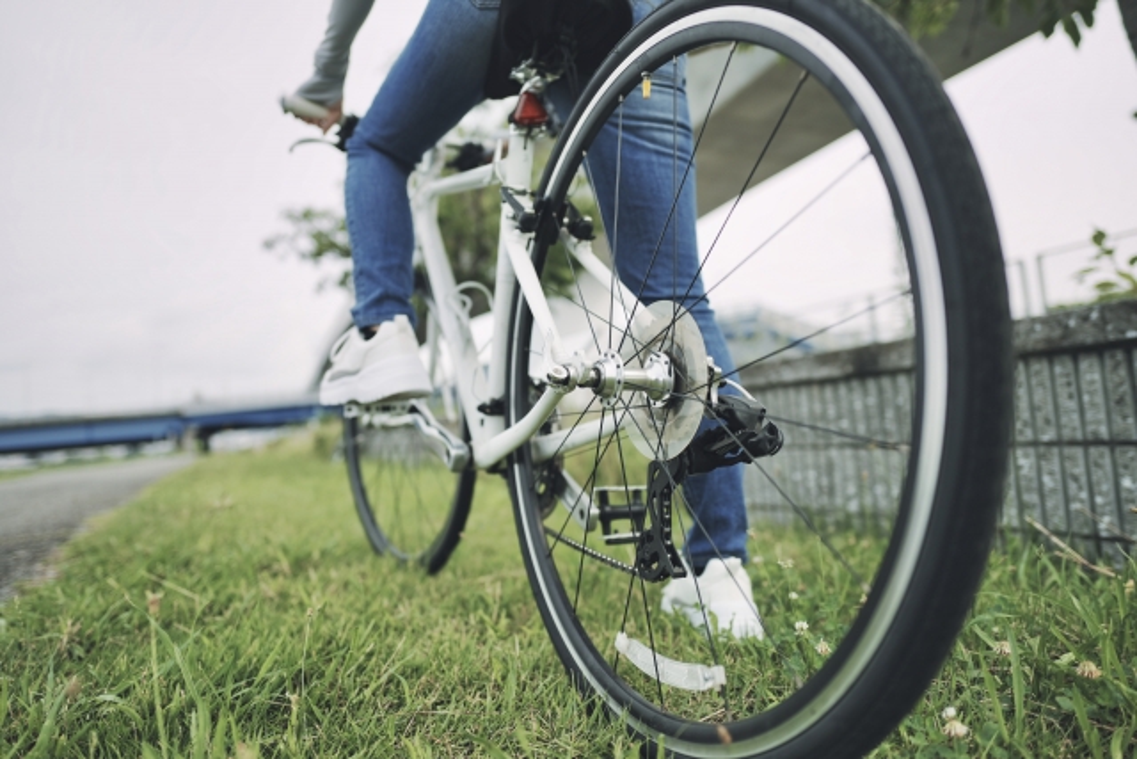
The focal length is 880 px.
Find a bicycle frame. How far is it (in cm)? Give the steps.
Position in the image: (503, 294)
Endpoints: (475, 169), (539, 461)
Size in the image = √((539 - 475)² + (461 - 169)²) = 299 px
Real size ≈ 45.6 cm
Depth = focal length × real size / size in the image = 880 × 45.6 / 299 = 134.2 cm
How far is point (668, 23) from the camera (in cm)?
96.7
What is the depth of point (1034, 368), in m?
1.529
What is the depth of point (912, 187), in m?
0.726
